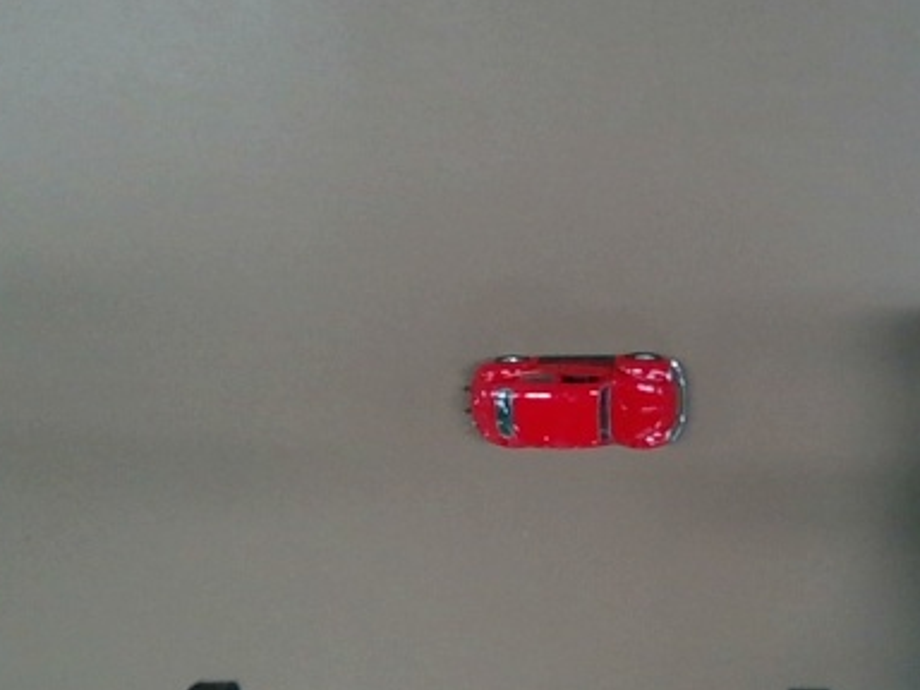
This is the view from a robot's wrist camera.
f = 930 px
The real-world length of the toy at x=533, y=403 comes to approximately 10.8 centimetres.
The distance between the lens and the toy at x=533, y=403 is 46.4 centimetres.
The width across the toy at x=533, y=403 works out to 4.7 centimetres.
